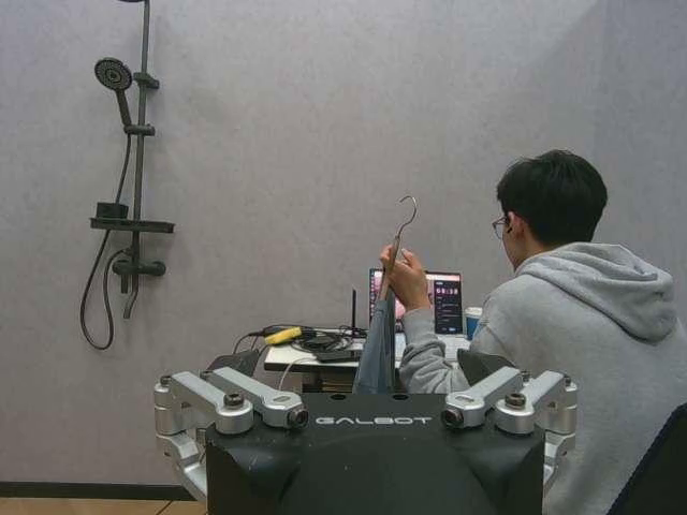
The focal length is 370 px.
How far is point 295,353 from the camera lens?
116.9 cm

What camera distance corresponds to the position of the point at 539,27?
5.228 ft

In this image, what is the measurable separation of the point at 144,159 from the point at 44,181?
15.79 inches

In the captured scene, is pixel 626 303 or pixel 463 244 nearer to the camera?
pixel 626 303

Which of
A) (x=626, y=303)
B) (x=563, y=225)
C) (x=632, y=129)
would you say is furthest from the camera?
(x=632, y=129)

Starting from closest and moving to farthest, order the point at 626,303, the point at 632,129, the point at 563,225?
the point at 626,303 → the point at 563,225 → the point at 632,129

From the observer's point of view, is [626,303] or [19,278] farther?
[19,278]

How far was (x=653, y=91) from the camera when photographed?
1342 mm

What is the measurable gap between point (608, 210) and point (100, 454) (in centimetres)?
229.7

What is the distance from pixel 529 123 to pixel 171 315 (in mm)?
1721

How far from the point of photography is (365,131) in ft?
5.07

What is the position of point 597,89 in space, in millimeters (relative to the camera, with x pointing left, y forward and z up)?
(-1108, 1598, 733)

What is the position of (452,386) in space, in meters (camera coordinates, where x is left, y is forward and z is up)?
(-0.202, 0.683, -0.239)

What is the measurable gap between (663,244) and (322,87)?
1379 millimetres

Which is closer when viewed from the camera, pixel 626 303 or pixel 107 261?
pixel 626 303

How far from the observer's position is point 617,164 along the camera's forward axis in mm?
1468

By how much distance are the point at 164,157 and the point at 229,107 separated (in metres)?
0.33

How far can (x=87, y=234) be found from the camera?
1472 mm

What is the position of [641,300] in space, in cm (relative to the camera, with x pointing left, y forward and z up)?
(-50.2, 61.8, -7.3)

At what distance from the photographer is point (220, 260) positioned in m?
1.51

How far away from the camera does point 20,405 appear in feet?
4.82

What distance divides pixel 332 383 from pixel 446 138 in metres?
1.10

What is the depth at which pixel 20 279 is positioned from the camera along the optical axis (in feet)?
4.78
